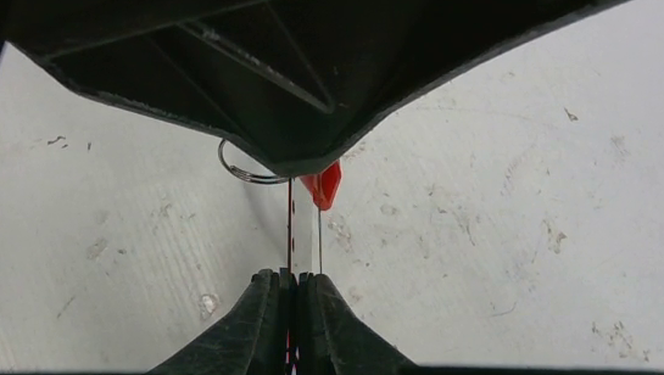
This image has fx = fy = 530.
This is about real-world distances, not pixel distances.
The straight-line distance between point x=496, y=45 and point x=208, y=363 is 6.2 cm.
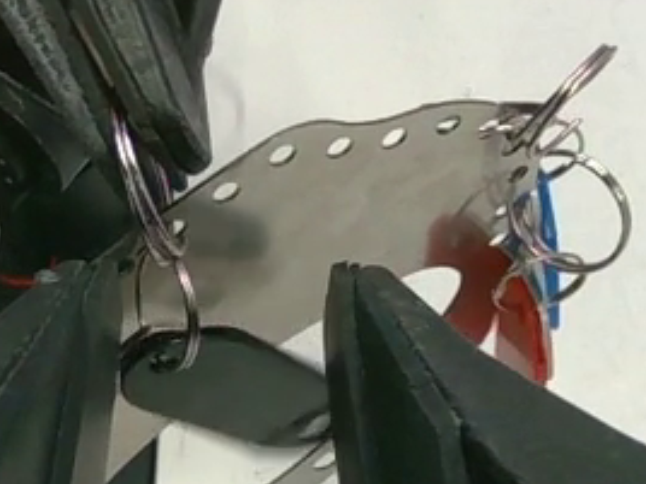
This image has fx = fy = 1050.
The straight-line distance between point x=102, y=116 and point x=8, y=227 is 35.7 cm.
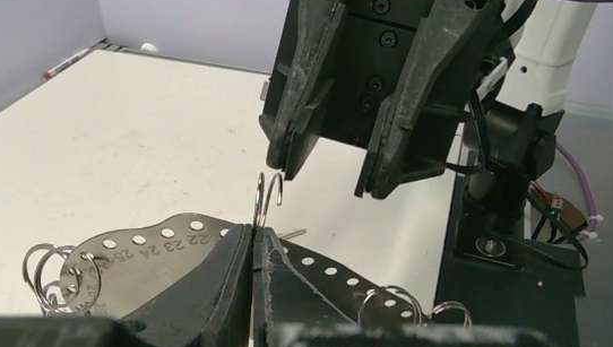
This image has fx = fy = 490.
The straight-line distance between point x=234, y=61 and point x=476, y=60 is 81.4 cm.
